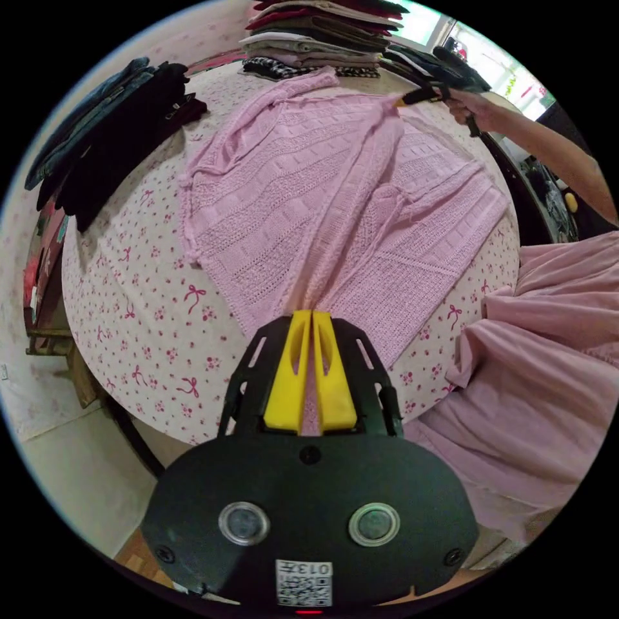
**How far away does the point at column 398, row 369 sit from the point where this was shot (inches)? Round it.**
Around 9 in.

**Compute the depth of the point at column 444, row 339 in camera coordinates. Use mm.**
About 224 mm from the camera.

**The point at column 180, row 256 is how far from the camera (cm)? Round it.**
Somewhere near 21 cm.

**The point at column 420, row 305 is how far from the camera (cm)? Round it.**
About 21 cm.

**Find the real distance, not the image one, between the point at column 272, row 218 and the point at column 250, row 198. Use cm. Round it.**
My estimate is 5 cm.

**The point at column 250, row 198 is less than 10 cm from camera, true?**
No

